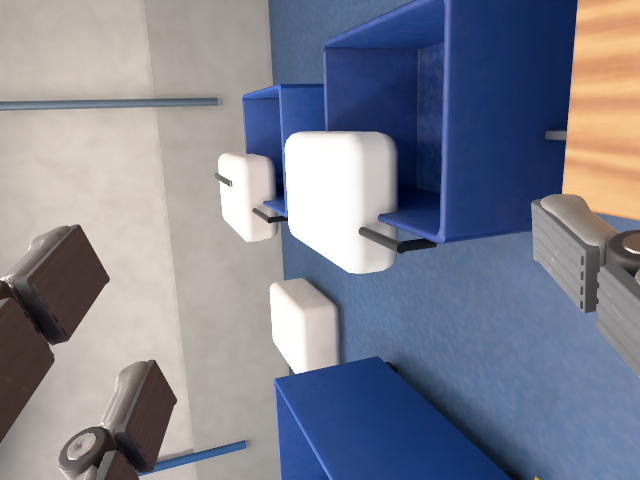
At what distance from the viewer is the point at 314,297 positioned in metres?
4.184

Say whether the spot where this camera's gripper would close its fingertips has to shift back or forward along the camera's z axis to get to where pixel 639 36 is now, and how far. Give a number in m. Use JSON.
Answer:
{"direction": "forward", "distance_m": 0.446}

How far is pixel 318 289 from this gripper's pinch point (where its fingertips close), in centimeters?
438.8

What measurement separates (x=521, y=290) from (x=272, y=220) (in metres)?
1.487

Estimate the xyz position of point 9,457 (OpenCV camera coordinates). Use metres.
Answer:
(-3.214, 2.251, 5.044)

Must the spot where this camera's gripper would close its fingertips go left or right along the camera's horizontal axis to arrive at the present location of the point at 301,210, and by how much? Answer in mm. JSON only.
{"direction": "left", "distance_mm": 88}

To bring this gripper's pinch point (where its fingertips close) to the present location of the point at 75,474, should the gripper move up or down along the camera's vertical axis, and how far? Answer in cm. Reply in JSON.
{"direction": "down", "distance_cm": 5.3}

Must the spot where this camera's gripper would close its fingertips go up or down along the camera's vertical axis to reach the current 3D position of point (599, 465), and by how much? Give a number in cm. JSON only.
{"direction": "down", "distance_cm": 80.8}

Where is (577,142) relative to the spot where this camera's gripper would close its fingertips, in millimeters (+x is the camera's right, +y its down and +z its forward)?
(369, -152, 547)

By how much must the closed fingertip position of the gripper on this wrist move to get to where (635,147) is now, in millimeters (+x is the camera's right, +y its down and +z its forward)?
(400, -129, 467)

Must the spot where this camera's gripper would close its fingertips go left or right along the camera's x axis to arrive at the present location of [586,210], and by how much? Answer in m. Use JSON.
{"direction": "right", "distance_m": 0.070}

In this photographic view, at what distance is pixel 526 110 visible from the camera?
4.769 ft

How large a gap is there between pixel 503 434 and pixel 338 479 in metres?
0.800

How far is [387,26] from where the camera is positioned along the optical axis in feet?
5.592

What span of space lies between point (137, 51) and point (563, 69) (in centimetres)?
426.2

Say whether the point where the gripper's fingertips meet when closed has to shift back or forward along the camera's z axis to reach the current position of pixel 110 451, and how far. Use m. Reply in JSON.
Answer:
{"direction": "back", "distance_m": 0.018}

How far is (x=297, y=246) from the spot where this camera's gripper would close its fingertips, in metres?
4.839

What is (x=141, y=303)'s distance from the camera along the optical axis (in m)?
5.191

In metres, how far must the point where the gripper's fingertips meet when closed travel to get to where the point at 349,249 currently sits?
1.701

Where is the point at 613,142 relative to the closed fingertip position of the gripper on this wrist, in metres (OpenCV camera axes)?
(0.389, -0.141, 0.495)
